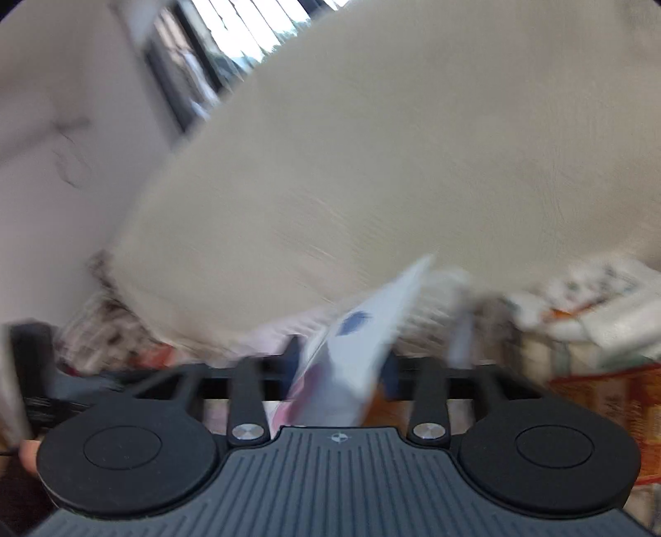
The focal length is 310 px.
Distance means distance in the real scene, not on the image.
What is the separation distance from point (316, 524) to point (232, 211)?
1.637 ft

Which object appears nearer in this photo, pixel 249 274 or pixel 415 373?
pixel 415 373

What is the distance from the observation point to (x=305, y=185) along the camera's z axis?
0.377 m

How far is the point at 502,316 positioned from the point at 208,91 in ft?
6.285

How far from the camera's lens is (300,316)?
478 millimetres

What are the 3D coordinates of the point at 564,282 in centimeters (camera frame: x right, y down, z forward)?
(20.5, 0.4, 22.6)

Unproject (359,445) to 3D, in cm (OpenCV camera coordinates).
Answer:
(0.4, 3.5, 5.7)

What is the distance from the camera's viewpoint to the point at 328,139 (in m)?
0.331

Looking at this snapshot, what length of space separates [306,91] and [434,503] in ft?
1.276

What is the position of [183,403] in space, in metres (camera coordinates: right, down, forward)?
(-0.039, 0.031, 0.065)

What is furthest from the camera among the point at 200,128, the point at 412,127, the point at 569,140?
the point at 200,128

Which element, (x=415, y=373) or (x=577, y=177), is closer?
(x=415, y=373)

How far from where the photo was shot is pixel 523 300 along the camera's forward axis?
256 millimetres

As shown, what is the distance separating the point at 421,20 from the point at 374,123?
126 mm

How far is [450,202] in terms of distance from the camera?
274 millimetres

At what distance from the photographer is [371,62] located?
26.2 cm

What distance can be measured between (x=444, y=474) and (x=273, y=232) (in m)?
0.424

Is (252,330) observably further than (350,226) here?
Yes

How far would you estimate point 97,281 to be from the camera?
140.9cm

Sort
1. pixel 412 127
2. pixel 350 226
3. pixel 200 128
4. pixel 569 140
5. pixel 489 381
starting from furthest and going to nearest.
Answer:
1. pixel 200 128
2. pixel 350 226
3. pixel 412 127
4. pixel 569 140
5. pixel 489 381

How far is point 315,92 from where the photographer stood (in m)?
0.316

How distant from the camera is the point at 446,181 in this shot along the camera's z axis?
10.57 inches

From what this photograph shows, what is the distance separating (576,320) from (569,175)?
13.1 centimetres
